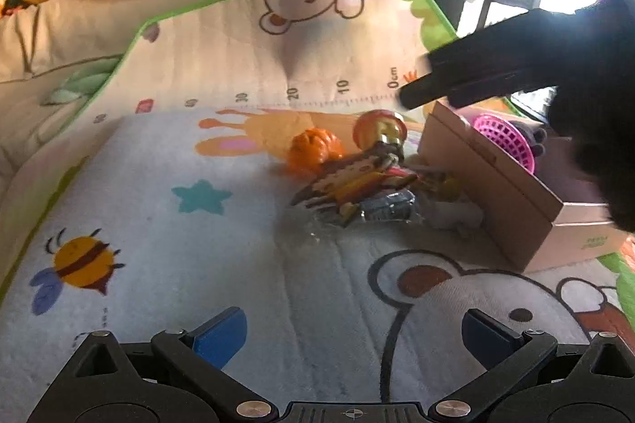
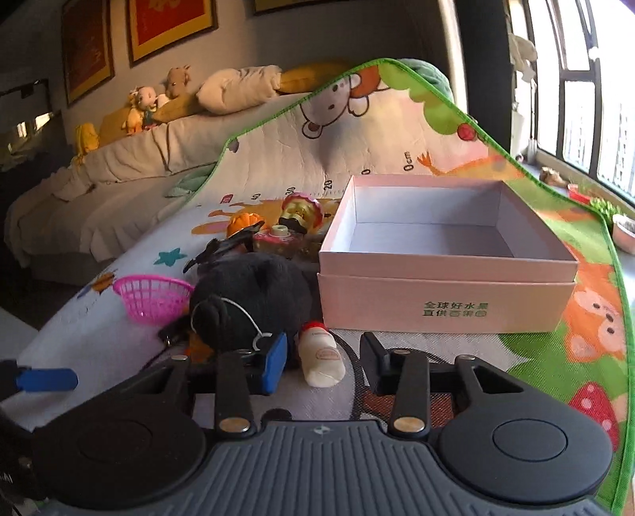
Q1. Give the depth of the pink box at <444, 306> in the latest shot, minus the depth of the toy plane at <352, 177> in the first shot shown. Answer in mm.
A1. -35 mm.

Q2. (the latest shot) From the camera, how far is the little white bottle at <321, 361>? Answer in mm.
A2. Approximately 175 mm.

